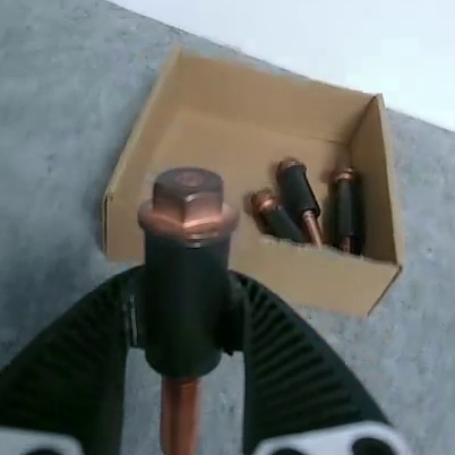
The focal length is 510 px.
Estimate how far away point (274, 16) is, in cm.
43.8
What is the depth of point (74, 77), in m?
0.400
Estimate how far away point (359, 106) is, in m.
0.362
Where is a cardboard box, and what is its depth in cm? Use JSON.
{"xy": [226, 118], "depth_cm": 38.6}
